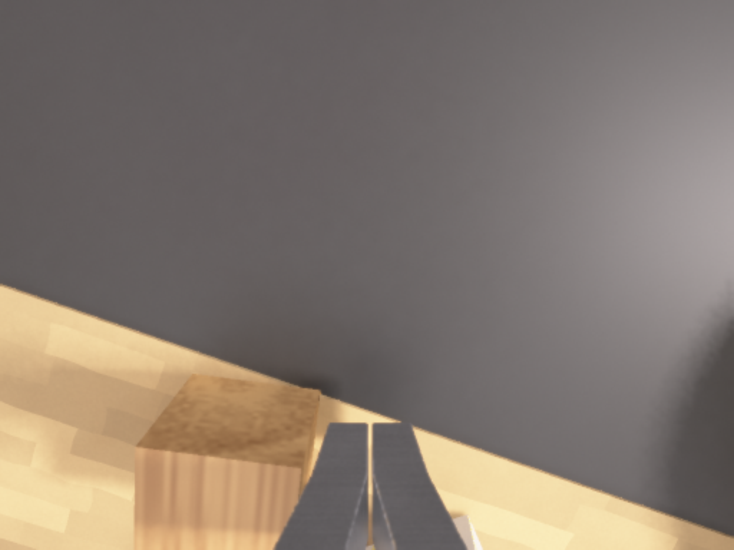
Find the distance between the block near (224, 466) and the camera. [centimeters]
That's 10.2 cm.
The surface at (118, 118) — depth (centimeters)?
Maybe 11.8 cm.
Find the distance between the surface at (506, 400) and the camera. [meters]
It's roughly 0.133 m from the lens.
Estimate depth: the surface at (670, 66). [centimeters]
Roughly 11.2 cm.
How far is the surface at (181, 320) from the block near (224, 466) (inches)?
1.6 in or so.
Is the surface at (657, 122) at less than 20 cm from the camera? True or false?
True.
